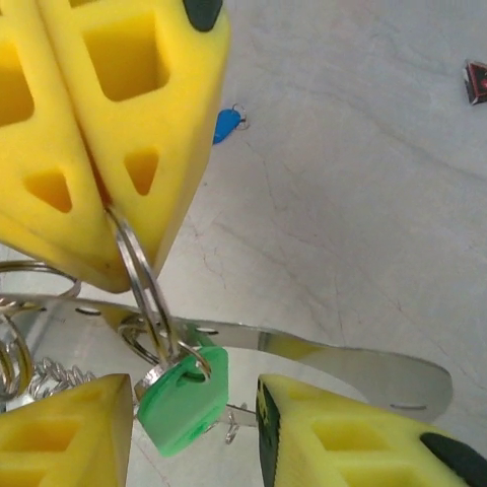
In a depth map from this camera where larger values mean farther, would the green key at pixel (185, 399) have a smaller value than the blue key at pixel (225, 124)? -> yes
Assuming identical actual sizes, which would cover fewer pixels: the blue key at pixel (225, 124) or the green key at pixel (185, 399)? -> the blue key
